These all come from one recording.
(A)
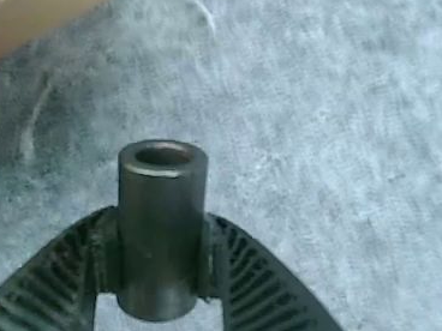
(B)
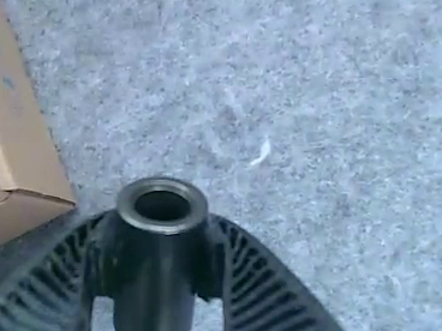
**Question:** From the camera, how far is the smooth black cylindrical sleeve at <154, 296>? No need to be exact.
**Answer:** The smooth black cylindrical sleeve at <154, 296> appears at a camera distance of 4 inches.

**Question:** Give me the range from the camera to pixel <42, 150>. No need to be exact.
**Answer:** The camera is separated from pixel <42, 150> by 8 inches.

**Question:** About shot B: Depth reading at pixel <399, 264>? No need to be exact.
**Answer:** The camera sees pixel <399, 264> at a depth of 7 inches.

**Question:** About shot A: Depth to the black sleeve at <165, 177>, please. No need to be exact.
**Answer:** Along the camera's viewing axis, the black sleeve at <165, 177> is 4 inches out.

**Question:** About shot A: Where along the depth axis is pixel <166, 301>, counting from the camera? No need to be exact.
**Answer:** The z-distance from the camera to pixel <166, 301> is 5 inches.

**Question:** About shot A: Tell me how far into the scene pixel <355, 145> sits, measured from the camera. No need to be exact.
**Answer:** From where the picture was taken, pixel <355, 145> is about 6 inches away.

